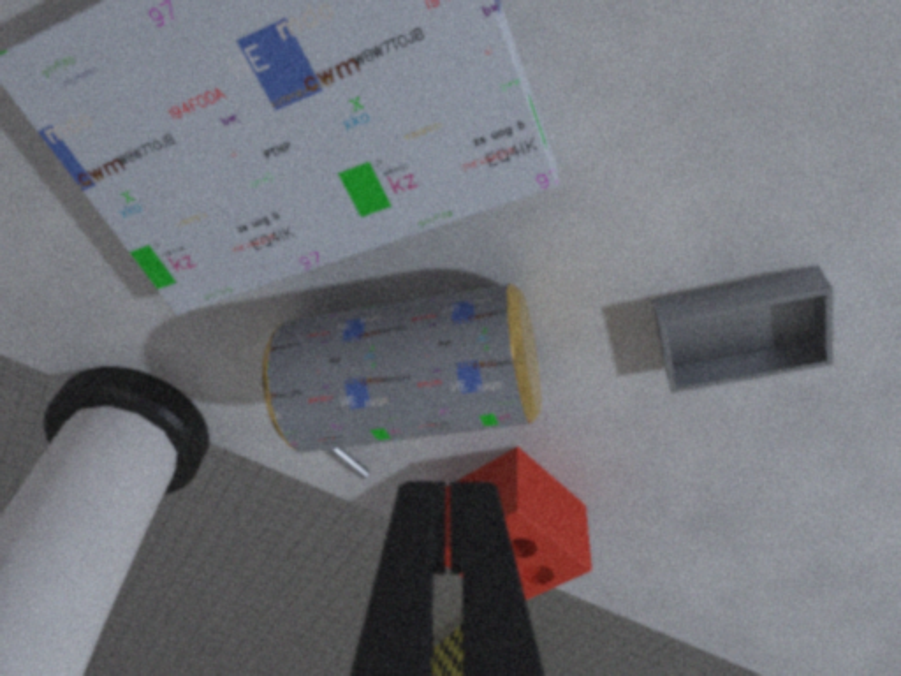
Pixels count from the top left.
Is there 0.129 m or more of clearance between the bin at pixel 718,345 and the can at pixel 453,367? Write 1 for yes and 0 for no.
0
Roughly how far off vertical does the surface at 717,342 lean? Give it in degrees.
90
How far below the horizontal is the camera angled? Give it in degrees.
53
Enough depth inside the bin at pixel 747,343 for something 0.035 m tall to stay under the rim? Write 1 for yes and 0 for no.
0
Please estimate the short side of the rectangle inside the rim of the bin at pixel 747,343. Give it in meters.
0.039
